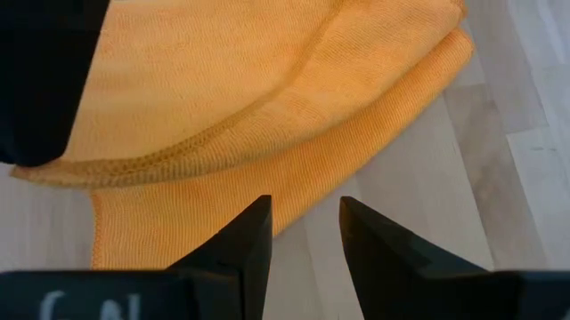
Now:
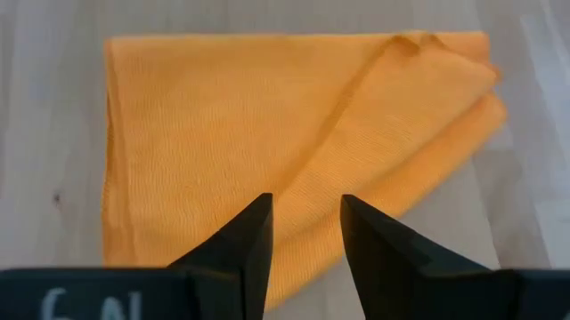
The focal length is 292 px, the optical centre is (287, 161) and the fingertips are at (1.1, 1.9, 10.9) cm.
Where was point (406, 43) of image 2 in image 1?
out of view
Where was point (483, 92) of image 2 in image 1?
[449, 27]
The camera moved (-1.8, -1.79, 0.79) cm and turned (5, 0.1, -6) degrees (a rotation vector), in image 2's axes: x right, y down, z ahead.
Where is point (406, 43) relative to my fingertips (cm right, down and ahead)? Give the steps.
Match in image 1: out of view, so can't triangulate
Estimated depth ≈ 23.5 cm
Right of the camera ≈ 9.7 cm
Down from the camera ≈ -9.6 cm
From the fingertips = (right, down, depth) - fingertips = (9.7, -9.6, 23.5) - (1.1, 1.9, 10.9) = (8.6, -11.5, 12.6) cm
Between the fingers? no
